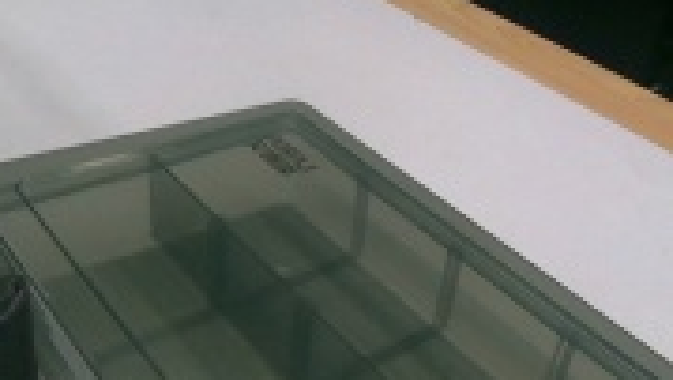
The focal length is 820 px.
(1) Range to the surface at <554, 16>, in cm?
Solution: About 162.6cm.
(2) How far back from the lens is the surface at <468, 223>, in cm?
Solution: The camera is 27.3cm from the surface at <468, 223>.
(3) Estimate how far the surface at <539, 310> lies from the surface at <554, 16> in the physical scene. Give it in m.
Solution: Estimated: 1.472m.
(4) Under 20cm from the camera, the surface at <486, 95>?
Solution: no
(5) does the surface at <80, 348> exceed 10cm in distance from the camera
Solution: yes
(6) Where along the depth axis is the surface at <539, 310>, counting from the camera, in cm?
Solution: Estimated at 24.8cm.
